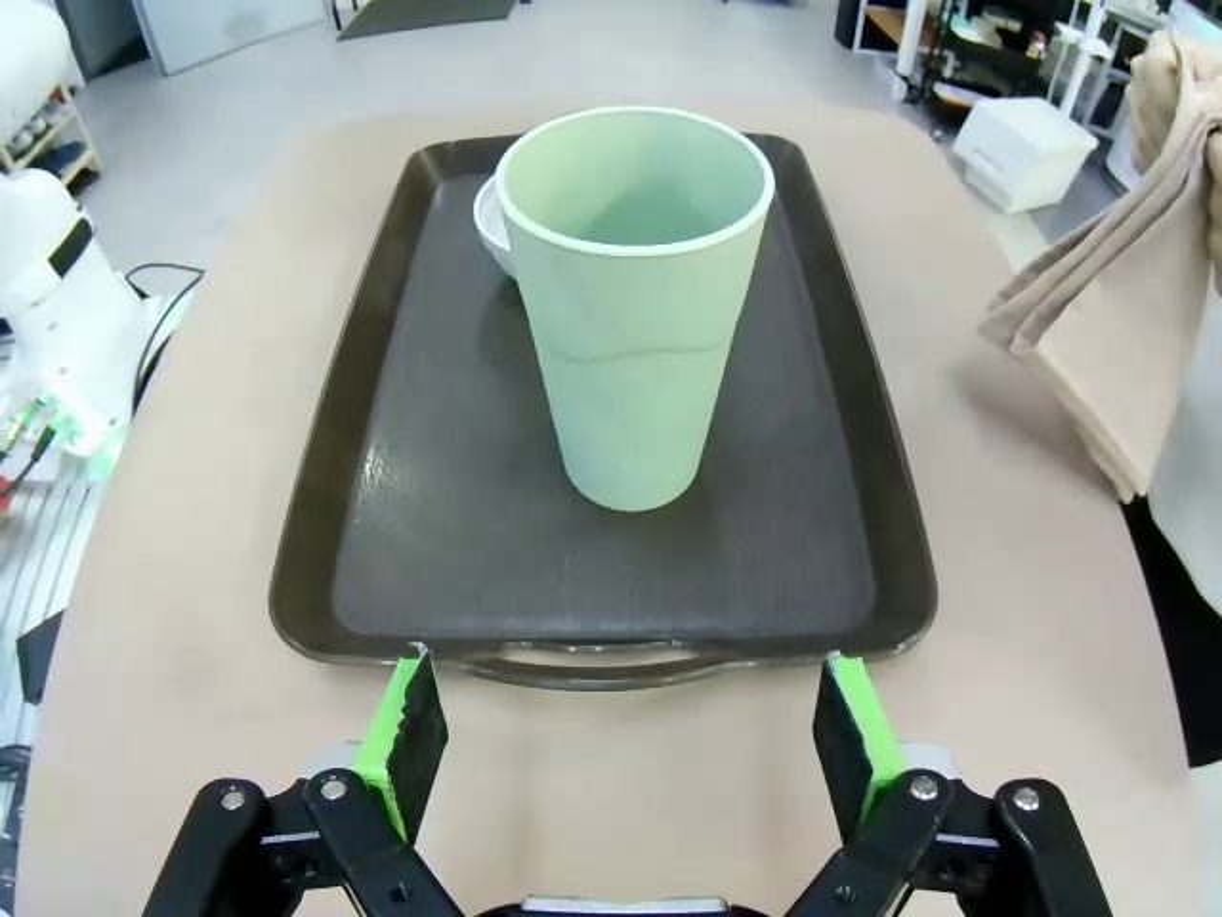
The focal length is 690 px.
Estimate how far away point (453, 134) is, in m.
0.517
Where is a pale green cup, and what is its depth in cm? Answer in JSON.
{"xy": [634, 209], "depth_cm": 24.7}
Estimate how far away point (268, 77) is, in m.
2.634
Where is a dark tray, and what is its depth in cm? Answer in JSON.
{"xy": [440, 526], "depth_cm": 31.3}
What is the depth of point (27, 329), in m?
0.419
